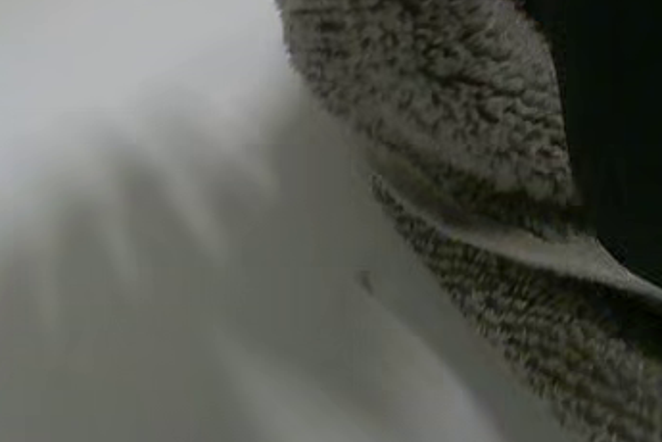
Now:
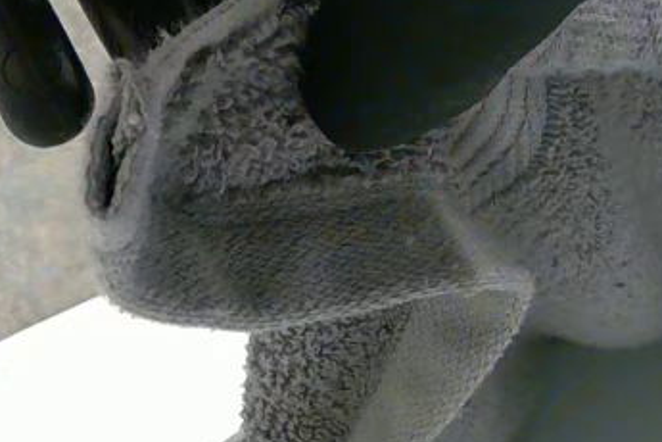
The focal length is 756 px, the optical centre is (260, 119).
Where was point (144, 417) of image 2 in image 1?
out of view
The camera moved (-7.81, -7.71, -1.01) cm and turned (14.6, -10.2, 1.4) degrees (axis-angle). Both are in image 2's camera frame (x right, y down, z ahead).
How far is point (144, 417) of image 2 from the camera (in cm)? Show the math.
In image 1: out of view, so can't triangulate
Estimated depth: about 47.8 cm
